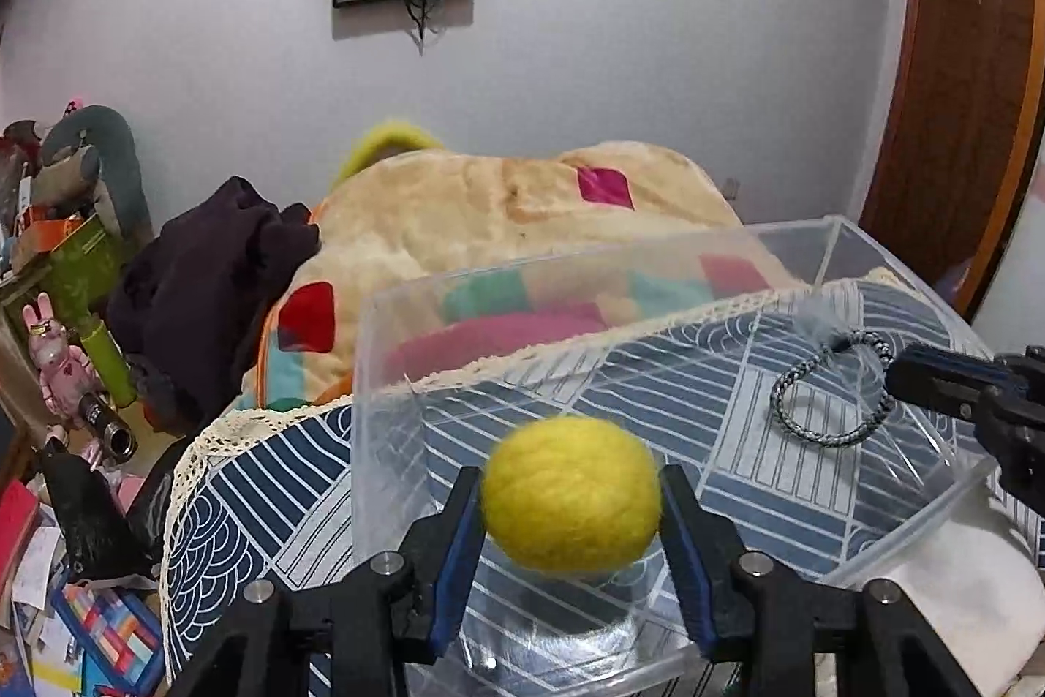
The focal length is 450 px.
Query: Estimate the yellow felt ball at <571, 488>'s real width, not how big it looks in the image.
A: 0.7 inches
B: 1.6 inches
C: 1.0 inches
D: 0.4 inches
Result: B: 1.6 inches
Query: How far back from the lens is the yellow felt ball at <571, 488>?
A: 0.4 inches
B: 3.6 inches
C: 1.8 inches
D: 0.9 inches
Result: B: 3.6 inches
